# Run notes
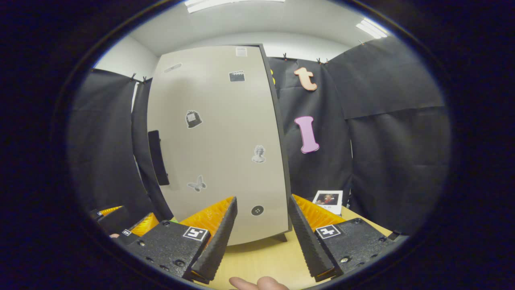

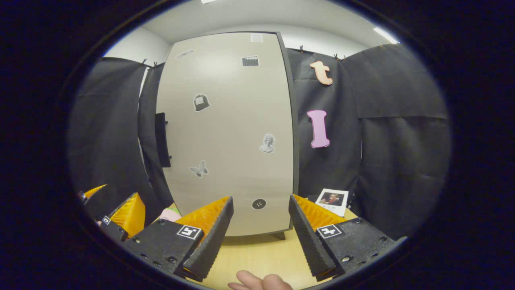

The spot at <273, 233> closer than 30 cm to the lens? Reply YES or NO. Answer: NO.
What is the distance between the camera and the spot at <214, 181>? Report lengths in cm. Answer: 29.2 cm.
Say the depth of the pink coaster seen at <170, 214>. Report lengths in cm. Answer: 54.3 cm.
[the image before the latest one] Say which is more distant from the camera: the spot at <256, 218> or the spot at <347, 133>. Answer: The spot at <347, 133>.
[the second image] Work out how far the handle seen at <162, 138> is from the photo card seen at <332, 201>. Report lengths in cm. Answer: 76.4 cm.
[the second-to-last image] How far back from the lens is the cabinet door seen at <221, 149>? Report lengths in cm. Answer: 29.6 cm.
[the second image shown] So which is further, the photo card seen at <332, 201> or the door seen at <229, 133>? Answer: The photo card.
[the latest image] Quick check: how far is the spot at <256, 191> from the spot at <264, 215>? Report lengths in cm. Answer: 9.4 cm.
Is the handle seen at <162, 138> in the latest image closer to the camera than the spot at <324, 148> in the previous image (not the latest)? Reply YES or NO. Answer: YES.
